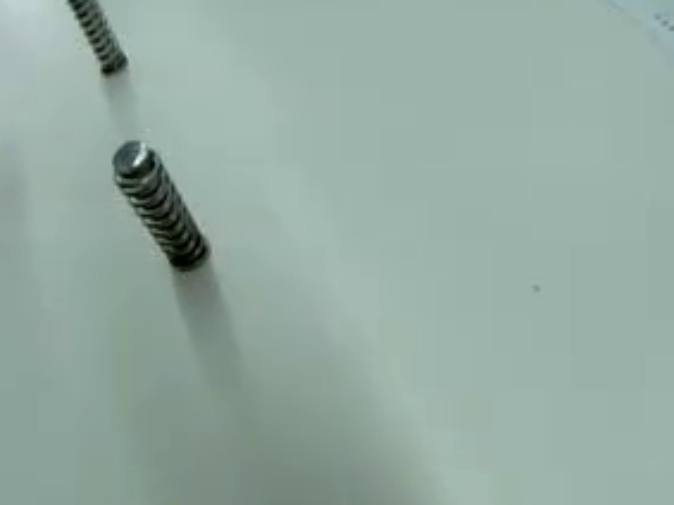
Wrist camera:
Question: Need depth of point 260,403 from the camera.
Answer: roughly 155mm

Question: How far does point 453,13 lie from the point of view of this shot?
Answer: roughly 251mm

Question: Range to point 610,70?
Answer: roughly 226mm

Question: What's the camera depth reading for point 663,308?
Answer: roughly 162mm

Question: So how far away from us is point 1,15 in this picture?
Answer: roughly 316mm

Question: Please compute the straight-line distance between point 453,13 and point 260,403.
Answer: roughly 224mm

